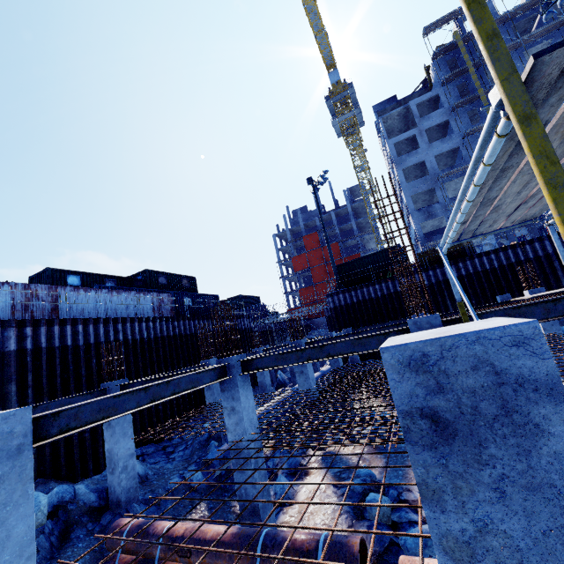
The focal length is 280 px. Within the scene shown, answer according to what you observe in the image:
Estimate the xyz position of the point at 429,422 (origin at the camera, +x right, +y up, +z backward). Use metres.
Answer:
(0.63, -0.60, -1.21)

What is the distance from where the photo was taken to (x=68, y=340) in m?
12.8

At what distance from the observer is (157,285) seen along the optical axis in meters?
24.7

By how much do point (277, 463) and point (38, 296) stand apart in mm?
14218

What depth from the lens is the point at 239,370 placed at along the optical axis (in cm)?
759

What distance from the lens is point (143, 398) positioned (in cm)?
522

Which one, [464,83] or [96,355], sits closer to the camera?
[96,355]

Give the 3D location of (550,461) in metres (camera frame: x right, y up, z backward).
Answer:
(0.99, -0.66, -1.04)

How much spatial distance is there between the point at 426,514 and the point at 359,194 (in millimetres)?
84210

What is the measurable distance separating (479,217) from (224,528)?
7813mm

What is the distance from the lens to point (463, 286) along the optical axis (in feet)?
66.9

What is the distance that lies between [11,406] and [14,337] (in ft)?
8.54

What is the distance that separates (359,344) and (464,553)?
5.43 metres

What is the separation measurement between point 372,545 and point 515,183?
154 inches

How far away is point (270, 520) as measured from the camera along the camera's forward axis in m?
7.03

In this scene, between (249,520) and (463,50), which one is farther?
(463,50)

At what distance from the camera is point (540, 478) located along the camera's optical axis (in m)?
1.04

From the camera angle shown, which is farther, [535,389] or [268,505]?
[268,505]

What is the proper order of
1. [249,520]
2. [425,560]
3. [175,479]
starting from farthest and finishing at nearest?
[175,479], [249,520], [425,560]

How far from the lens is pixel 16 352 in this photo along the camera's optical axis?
11.2m

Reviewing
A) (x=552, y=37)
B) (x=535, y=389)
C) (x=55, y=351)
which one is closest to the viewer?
(x=535, y=389)

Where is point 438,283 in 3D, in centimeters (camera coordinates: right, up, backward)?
(1171, -10, -2111)

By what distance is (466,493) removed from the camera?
1134 millimetres
